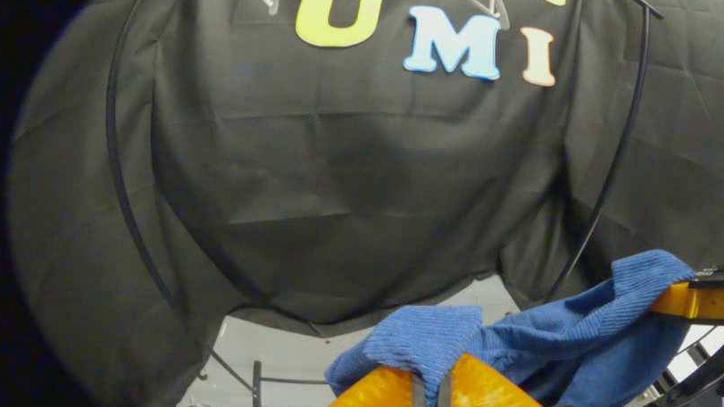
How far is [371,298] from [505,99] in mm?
1101

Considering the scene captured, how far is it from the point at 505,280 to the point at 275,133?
1.285 metres

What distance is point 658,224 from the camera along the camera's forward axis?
2.083 ft

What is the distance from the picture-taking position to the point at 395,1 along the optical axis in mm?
768

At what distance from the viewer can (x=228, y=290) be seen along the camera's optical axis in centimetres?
125.5

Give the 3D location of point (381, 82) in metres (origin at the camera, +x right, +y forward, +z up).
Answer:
(0.046, 0.858, 0.448)

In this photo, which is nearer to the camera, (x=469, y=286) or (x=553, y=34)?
(x=553, y=34)

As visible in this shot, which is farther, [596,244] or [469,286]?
[469,286]

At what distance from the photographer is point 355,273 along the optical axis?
3.708 feet

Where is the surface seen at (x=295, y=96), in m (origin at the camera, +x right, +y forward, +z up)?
(-0.230, 0.852, 0.383)

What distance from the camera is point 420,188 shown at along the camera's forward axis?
996 millimetres

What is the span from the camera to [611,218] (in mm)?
861

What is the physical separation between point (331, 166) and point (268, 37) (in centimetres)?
56.5

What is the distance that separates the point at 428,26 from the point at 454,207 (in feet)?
2.605

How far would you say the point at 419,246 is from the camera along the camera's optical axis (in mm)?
1113

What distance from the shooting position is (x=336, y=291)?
1.172 meters
